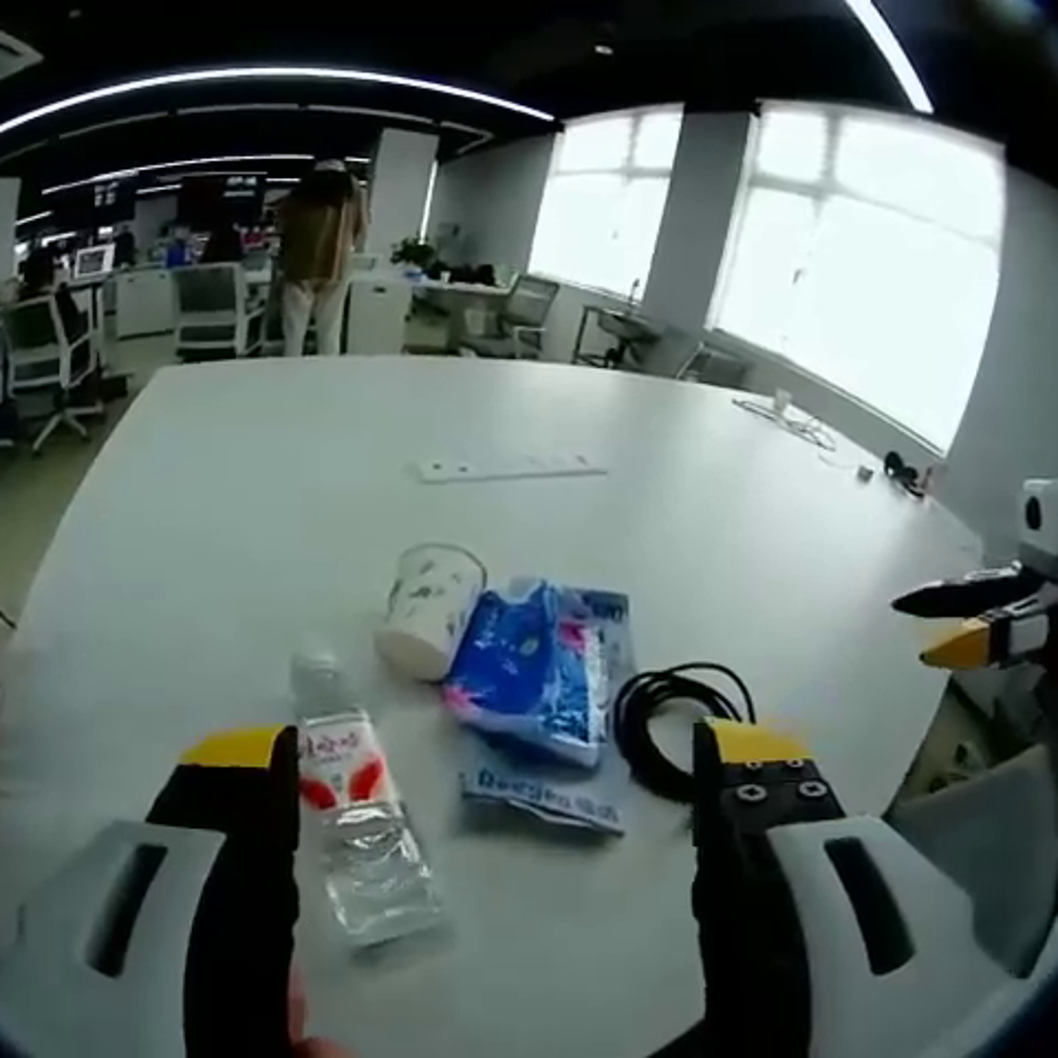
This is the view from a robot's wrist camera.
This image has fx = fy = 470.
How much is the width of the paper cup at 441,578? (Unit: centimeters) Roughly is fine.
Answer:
5 cm.
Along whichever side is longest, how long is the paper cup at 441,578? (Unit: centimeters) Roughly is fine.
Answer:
9 cm.
